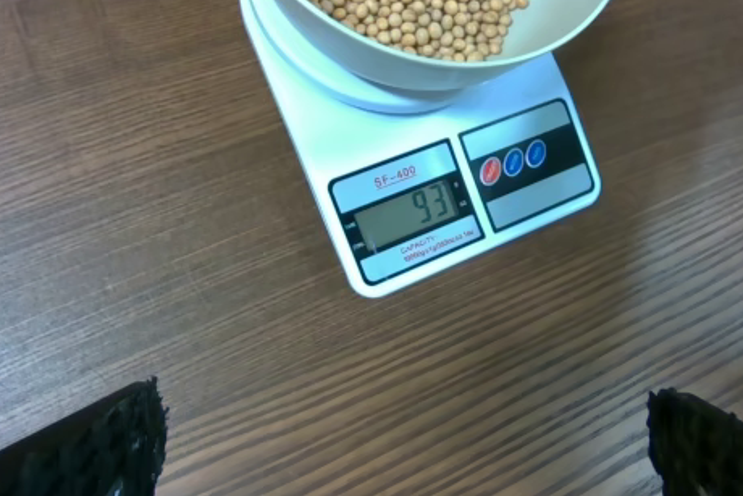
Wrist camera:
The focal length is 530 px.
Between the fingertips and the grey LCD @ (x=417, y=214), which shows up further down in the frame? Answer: the fingertips
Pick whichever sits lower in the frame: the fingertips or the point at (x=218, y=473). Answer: the point at (x=218, y=473)
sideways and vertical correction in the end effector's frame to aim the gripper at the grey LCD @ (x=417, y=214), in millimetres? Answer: left by 1 and down by 37
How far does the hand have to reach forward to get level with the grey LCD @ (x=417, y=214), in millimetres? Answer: 170
